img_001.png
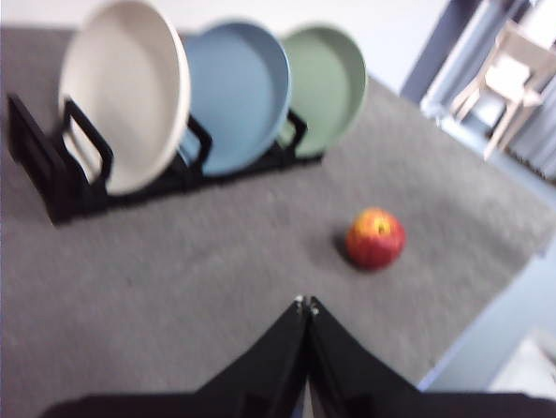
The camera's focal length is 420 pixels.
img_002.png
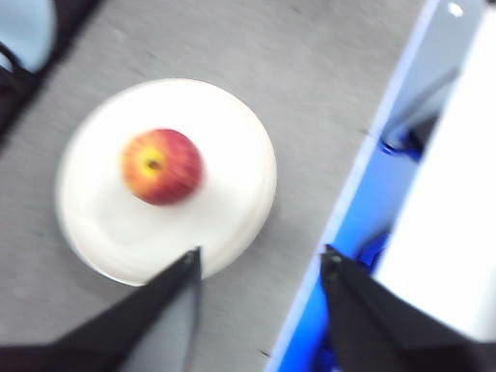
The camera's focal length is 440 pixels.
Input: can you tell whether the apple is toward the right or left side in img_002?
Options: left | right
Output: left
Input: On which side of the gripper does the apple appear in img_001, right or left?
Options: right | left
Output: right
